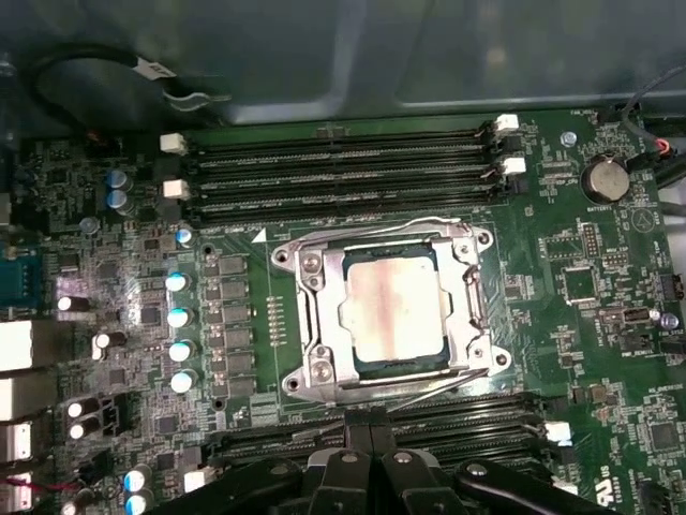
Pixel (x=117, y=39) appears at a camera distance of 14 centimetres.
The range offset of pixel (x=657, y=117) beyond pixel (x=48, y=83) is 9 centimetres.
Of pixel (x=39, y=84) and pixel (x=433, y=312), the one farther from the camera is pixel (x=433, y=312).
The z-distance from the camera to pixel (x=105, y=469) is 17 centimetres.
